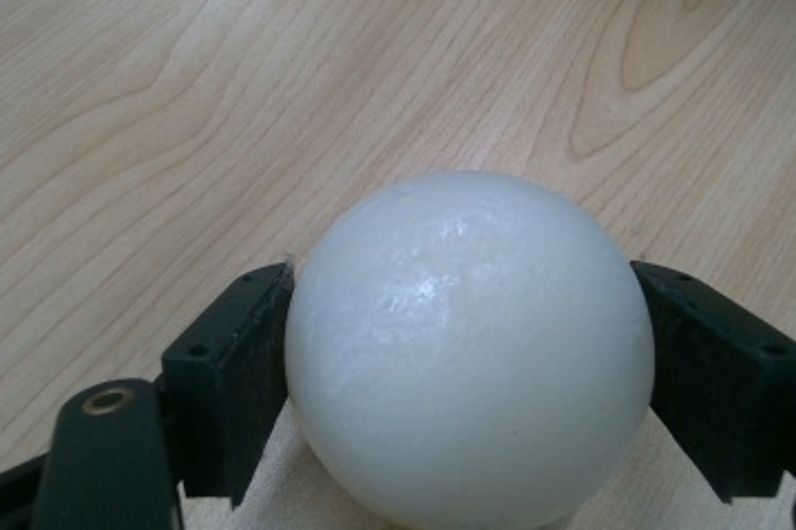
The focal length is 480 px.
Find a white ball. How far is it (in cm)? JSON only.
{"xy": [469, 336], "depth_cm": 6.9}
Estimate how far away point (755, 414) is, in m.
0.07
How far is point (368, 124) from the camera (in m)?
0.14
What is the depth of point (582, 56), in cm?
14.2
